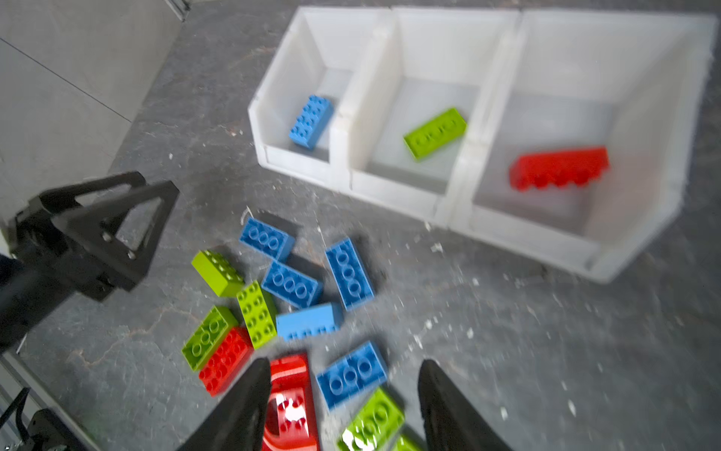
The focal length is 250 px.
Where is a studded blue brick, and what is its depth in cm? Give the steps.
Location: (316, 113)
Edge pixels: (299, 144), (324, 98)
Apparent size = sqrt((324 - 299)^2 + (144 - 98)^2) = 52 px
Actual size: about 6.6 cm
Distance from the camera = focal length * actual size / apparent size = 250 * 6.6 / 52 = 31.7 cm
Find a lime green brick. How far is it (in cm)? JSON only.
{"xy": [201, 346], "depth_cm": 29.5}
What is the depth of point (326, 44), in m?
0.330
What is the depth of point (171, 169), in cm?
42.4
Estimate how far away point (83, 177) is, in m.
0.516
